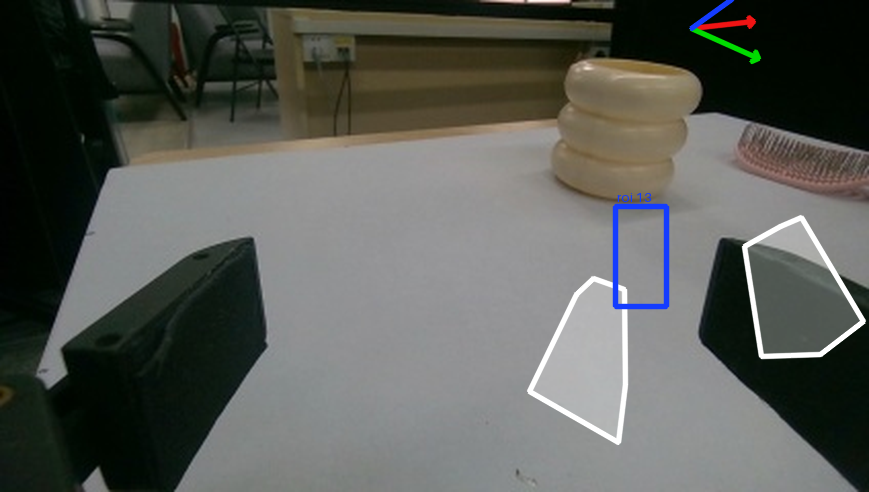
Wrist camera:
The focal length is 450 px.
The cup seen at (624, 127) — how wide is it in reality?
0.100 m
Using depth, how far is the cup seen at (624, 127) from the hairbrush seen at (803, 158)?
0.252 m
